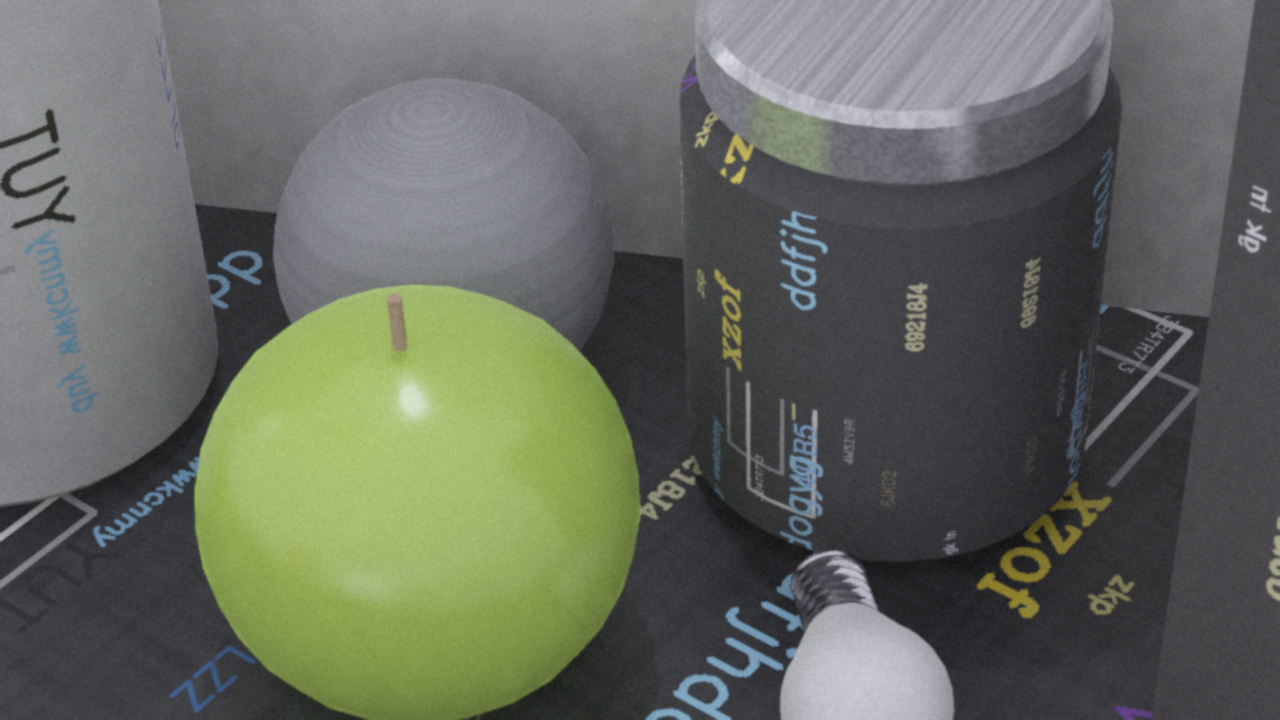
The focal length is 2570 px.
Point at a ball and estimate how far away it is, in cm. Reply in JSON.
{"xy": [447, 206], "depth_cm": 47.3}
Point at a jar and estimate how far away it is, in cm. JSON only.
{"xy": [895, 262], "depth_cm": 42.9}
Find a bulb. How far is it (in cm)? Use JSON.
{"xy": [857, 652], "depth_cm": 42.6}
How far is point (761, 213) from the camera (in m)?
0.434
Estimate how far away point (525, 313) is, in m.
0.445
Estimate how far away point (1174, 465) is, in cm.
50.0
